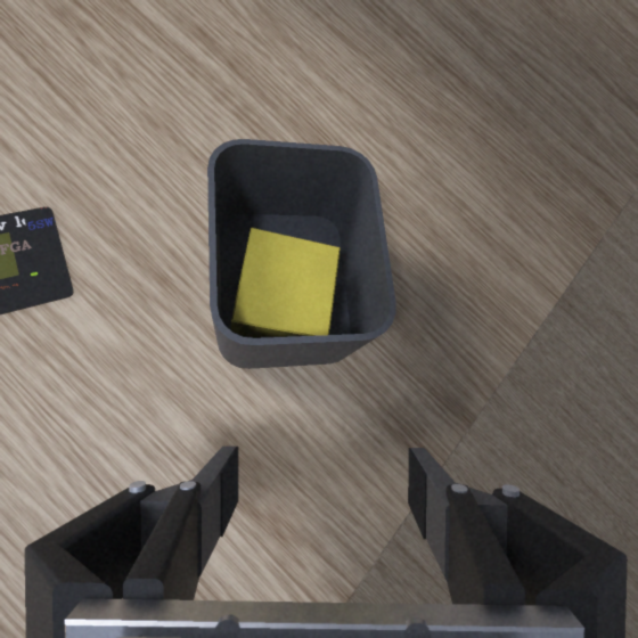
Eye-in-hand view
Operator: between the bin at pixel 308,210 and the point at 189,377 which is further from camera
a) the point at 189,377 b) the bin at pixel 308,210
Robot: b) the bin at pixel 308,210
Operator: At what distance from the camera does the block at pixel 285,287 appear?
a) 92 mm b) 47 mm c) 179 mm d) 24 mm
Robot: c) 179 mm
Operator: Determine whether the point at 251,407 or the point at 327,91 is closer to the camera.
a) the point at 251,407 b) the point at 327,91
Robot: a) the point at 251,407
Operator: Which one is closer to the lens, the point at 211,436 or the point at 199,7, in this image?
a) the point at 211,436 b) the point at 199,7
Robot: a) the point at 211,436
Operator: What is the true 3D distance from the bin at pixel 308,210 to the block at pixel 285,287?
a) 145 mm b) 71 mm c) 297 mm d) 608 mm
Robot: b) 71 mm
